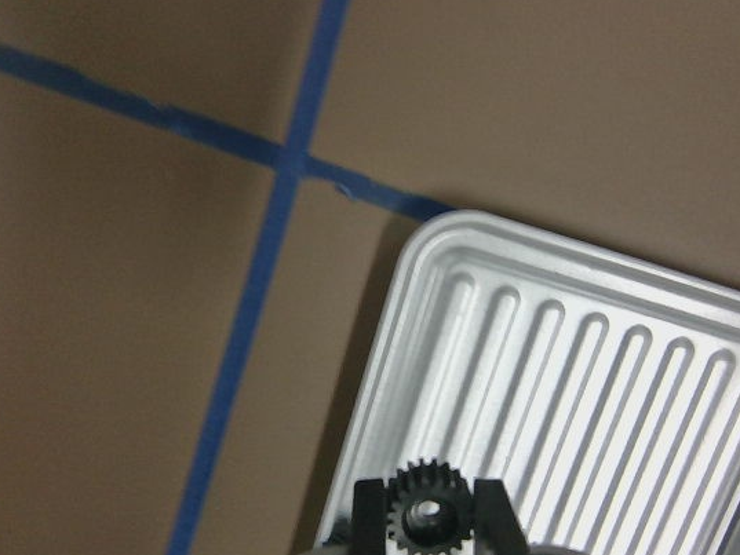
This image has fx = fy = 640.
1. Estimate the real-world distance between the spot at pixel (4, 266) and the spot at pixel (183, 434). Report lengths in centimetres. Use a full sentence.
The 3D distance between the spot at pixel (4, 266) and the spot at pixel (183, 434) comes to 10.1 centimeters.
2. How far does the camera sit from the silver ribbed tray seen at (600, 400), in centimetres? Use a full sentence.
Relative to the camera, the silver ribbed tray seen at (600, 400) sits at a depth of 27.7 centimeters.
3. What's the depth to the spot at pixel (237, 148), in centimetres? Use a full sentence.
From the viewpoint of this photo, the spot at pixel (237, 148) is 25.6 centimeters away.
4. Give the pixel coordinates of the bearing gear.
(426, 521)
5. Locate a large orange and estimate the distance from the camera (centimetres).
I can't spot any large orange.
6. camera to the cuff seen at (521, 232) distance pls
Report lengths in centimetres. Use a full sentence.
No cuff in view, so I can't say.
